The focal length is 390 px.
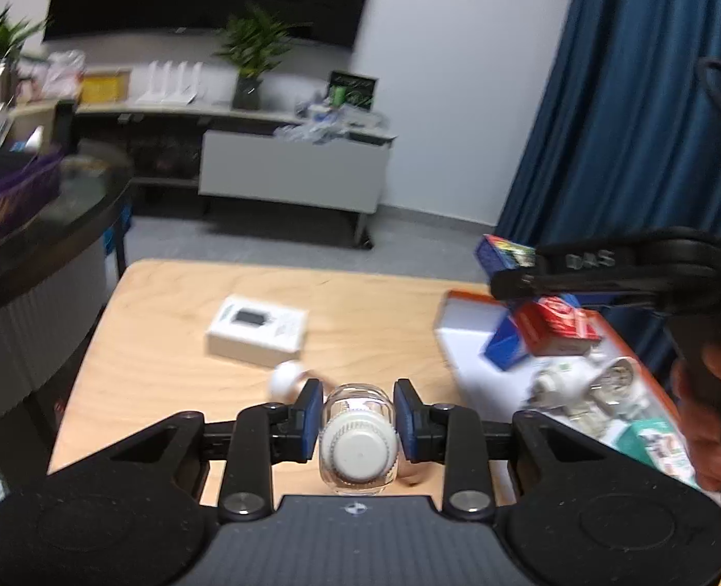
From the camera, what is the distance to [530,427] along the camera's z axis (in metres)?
0.086

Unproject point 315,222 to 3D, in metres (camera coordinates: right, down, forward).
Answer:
(-0.190, -0.295, 1.590)

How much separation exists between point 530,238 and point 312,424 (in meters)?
1.670

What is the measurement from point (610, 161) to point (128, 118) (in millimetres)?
1775

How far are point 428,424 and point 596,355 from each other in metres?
0.350

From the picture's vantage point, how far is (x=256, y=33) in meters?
1.081

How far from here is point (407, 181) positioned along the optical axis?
5.769ft

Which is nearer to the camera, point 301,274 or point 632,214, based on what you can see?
point 301,274

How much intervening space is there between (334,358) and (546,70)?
1.851 m

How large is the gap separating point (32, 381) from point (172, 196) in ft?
4.347

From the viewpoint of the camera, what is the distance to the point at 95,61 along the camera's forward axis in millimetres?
1129

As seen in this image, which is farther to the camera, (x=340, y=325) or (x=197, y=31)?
(x=197, y=31)

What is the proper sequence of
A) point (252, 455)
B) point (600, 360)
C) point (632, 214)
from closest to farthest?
1. point (252, 455)
2. point (600, 360)
3. point (632, 214)

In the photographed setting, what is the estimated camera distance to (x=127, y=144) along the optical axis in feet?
3.674

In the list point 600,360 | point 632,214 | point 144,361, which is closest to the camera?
point 144,361

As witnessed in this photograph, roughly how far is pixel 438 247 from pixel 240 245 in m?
0.864

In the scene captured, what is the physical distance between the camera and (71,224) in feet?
1.048

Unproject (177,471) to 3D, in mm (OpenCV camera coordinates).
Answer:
(-38, 37, 67)

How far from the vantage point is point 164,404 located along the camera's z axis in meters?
0.248

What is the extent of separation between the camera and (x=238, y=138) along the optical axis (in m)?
1.074

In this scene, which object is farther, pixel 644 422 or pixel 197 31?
pixel 197 31

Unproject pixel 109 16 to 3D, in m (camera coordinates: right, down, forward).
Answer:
(-1.029, -1.149, 1.008)

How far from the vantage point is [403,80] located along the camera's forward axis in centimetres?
147.3
